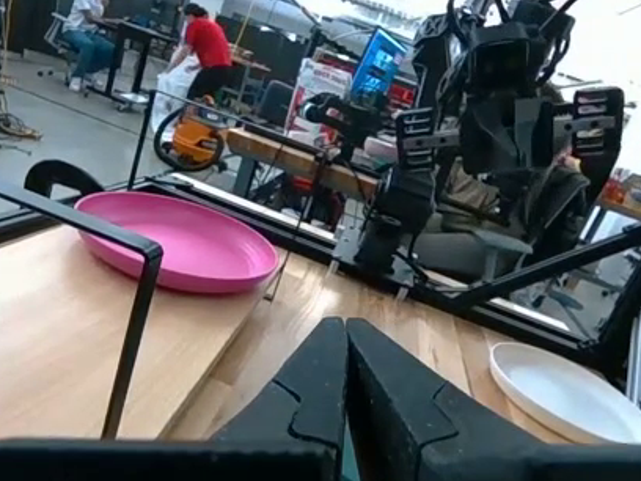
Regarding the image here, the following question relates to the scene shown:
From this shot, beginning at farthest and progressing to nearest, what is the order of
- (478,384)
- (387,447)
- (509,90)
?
(478,384) > (509,90) > (387,447)

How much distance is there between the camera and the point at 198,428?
0.35 metres

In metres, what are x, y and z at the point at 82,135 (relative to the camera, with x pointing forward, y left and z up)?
(4.383, 2.084, 0.912)

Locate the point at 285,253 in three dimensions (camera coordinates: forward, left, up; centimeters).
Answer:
(77.0, 5.4, -2.1)

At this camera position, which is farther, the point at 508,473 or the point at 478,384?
the point at 478,384

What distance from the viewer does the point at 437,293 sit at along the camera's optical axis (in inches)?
30.06

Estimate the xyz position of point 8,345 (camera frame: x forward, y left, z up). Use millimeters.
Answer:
(294, 186, -62)

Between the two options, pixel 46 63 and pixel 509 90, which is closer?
pixel 509 90

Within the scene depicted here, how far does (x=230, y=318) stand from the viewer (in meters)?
0.43

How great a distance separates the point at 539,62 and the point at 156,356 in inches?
15.57

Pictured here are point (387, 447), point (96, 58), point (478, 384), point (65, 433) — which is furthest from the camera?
point (96, 58)

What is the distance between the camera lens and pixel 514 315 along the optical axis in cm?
79.5

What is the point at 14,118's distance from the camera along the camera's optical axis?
3931 mm

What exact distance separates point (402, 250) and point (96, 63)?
5714 millimetres

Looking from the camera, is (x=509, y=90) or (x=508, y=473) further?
(x=509, y=90)

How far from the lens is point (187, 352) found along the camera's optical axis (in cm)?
35.9

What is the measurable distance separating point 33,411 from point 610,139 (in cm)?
46.5

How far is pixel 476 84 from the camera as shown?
44.8cm

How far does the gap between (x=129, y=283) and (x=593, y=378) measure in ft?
1.86

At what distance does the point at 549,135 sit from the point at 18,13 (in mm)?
6503

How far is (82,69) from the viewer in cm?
546.5

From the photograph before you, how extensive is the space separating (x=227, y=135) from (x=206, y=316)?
1.52 meters

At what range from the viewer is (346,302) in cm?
66.6
